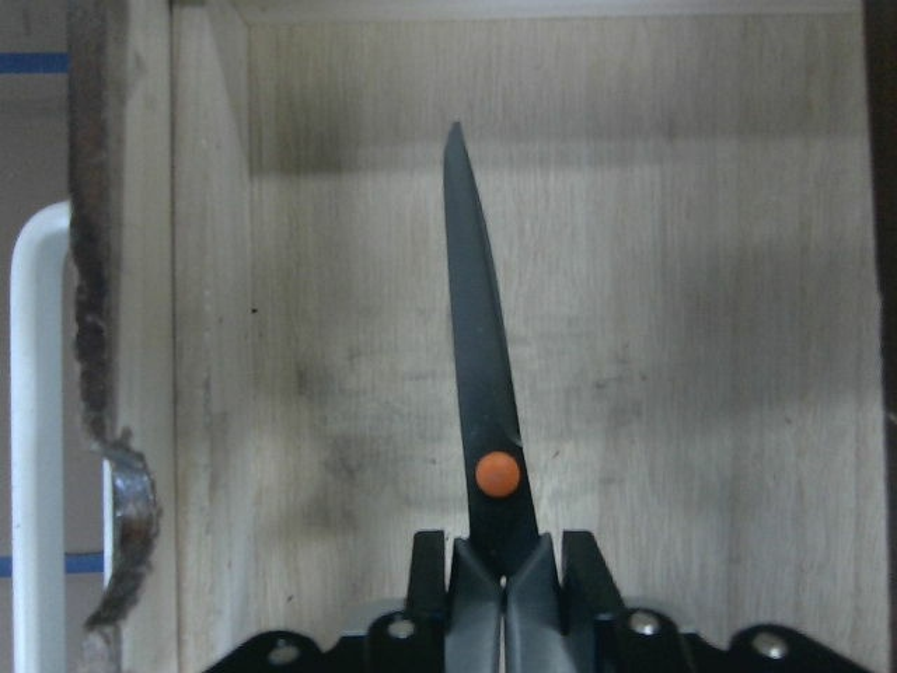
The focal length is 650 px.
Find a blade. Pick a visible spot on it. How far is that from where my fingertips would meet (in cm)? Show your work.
Where the fingertips would meet: pixel (502, 571), depth ≈ 16.0 cm
Blade: pixel (502, 522), depth ≈ 14.6 cm
Ahead = object depth - fingertip depth = 14.6 - 16.0 = -1.4 cm
Right of the fingertips ≈ -0.1 cm
Down from the fingertips ≈ -1.6 cm
Total distance = √(ahead² + right² + down²) = √((-1.4)² + (-0.1)² + (-1.6)²) = 2.1 cm
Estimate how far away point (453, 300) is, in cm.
15.5
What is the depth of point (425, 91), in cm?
21.6
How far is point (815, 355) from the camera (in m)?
0.21
